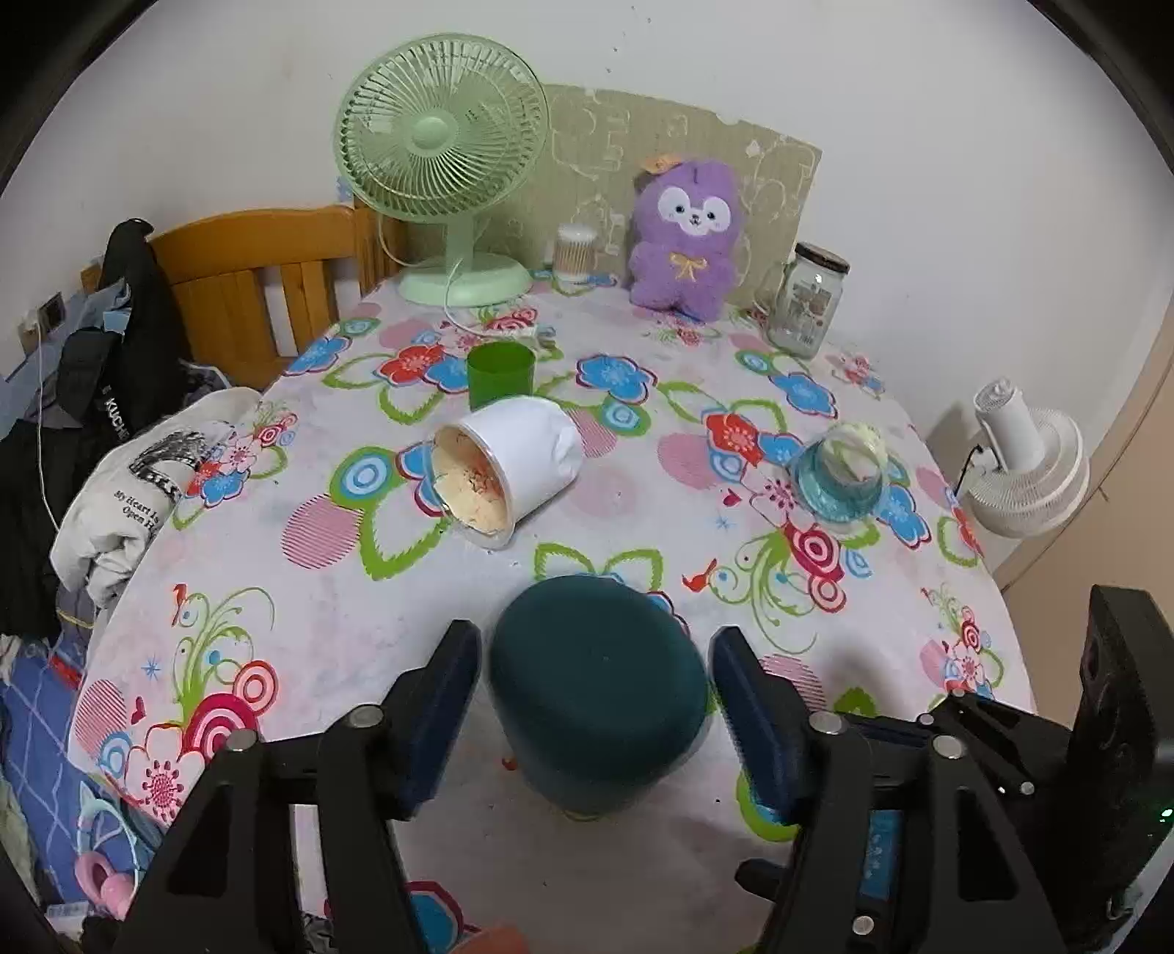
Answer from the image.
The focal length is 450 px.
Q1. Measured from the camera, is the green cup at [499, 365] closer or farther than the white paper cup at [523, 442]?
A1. farther

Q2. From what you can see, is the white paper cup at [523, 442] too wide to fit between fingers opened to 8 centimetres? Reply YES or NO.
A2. NO

